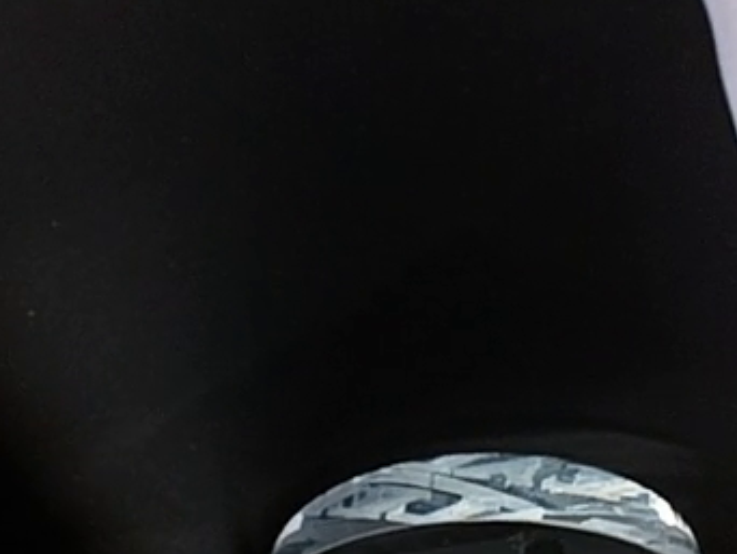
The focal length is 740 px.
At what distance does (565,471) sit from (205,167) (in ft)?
0.17

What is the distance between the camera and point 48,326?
0.08 meters

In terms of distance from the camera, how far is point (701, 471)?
78 mm

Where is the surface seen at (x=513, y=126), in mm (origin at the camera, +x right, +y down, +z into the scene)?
(12, -13, 61)

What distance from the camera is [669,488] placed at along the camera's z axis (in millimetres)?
79

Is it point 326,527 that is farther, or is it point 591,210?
point 326,527

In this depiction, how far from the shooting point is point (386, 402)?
0.08 meters

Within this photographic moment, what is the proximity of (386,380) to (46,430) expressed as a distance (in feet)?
0.15

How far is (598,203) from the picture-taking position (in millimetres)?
63

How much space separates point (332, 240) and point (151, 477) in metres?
0.04

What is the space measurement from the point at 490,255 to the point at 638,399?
24 mm

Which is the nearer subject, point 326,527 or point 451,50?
point 451,50

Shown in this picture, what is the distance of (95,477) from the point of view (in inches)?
3.50

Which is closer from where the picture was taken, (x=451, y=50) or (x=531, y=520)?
(x=451, y=50)

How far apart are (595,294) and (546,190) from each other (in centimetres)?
1.2

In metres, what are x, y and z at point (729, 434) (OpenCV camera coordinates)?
(0.040, 0.018, 0.075)

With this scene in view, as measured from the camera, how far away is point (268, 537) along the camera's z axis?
90 mm

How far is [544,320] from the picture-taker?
7.0 centimetres

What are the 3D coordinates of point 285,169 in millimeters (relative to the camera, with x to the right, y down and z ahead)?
(-7, -10, 65)

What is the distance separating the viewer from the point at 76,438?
0.09 meters
